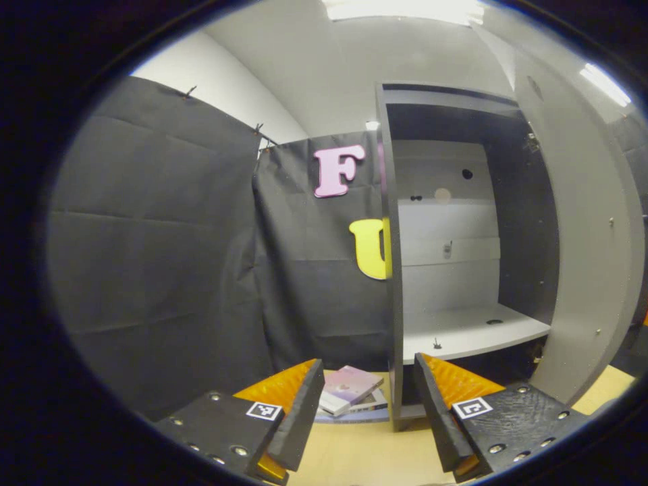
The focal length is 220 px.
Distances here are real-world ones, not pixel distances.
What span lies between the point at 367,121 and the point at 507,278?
117.09 inches

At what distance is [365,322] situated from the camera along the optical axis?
948mm

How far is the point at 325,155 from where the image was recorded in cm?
116.9

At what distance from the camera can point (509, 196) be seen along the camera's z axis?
45.8 cm

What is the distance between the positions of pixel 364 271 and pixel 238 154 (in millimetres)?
1008

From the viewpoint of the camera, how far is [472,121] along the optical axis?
0.40 metres

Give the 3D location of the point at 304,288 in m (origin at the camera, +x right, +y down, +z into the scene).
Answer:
(-0.103, 0.254, 1.042)

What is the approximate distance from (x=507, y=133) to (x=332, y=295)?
3.393 ft

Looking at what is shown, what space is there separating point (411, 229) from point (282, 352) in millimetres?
972

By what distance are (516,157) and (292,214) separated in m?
1.03

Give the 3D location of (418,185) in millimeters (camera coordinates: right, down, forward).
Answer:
(300, -213, 624)

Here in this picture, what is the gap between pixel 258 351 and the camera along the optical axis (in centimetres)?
96.0

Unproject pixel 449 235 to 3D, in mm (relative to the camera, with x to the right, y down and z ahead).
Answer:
(394, -29, 596)

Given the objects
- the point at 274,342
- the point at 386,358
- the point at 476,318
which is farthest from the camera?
the point at 274,342

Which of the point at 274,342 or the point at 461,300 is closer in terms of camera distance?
the point at 461,300

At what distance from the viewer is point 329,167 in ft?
3.80

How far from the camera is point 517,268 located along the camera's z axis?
43.6 centimetres

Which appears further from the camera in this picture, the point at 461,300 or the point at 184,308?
the point at 184,308

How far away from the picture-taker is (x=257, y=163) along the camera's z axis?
1231 mm

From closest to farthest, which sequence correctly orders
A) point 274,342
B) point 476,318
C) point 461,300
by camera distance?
point 476,318, point 461,300, point 274,342

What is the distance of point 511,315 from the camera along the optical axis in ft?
1.33

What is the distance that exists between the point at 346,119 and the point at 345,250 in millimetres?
2510

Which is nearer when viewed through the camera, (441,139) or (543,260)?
(543,260)
